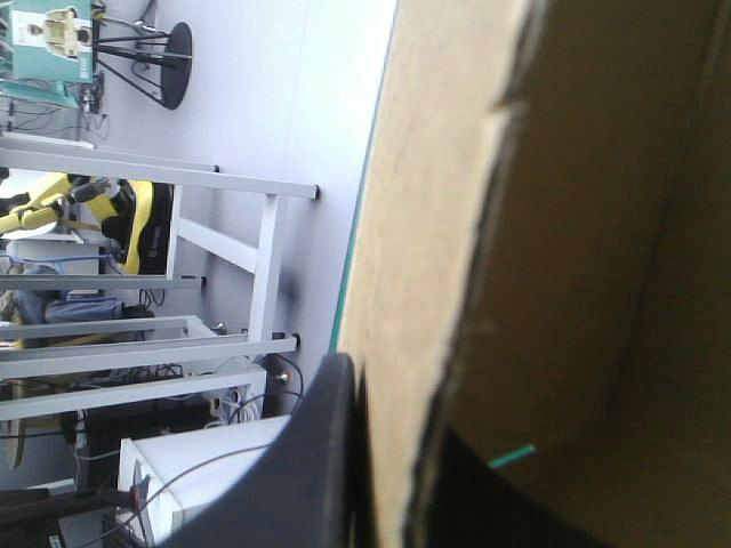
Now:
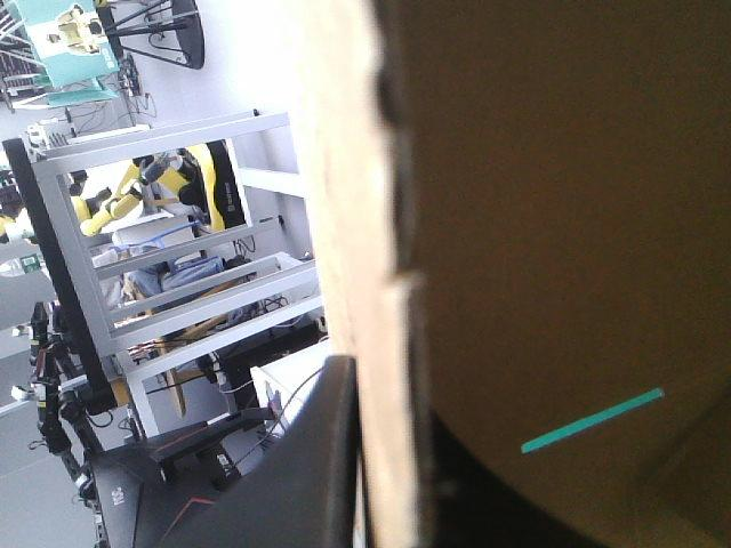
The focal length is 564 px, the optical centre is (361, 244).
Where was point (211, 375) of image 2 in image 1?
[71, 434]
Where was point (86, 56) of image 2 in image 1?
[61, 58]
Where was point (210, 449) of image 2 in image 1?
[43, 527]
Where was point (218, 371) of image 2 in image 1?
[81, 432]
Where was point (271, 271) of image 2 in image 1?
[175, 334]
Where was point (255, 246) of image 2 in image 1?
[164, 300]
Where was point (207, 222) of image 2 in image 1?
[121, 260]
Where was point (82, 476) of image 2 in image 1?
out of view
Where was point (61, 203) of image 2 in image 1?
out of view
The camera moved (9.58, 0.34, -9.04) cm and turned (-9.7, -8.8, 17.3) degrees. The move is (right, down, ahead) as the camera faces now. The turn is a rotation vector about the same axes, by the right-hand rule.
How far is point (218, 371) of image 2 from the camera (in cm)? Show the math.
Same point in image 1: (81, 432)
Lens distortion: small
Corrected for the turn = (81, 432) rotated by (9.7, 8.8, -17.3) degrees = (238, 379)
Shift in x = 238 - 218 = 20 px
Pixels from centre = 238 - 361 = -123 px
Depth = (focal length × move right - pixels from centre × move ahead) / shift = (564 × 9.58 - (-123) × (-9.04)) / 20 = (5403.12 - 1111.92) / 20 = 4291.2 / 20 = 214.6 cm
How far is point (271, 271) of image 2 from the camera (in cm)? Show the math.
Same point in image 1: (175, 334)
Lens distortion: small
Corrected for the turn = (175, 334) rotated by (9.7, 8.8, -17.3) degrees = (288, 273)
Shift in x = 288 - 271 = 17 px
Pixels from centre = 288 - 361 = -73 px
Depth = (focal length × move right - pixels from centre × move ahead) / shift = (564 × 9.58 - (-73) × (-9.04)) / 17 = (5403.12 - 659.92) / 17 = 4743.2 / 17 = 279.0 cm
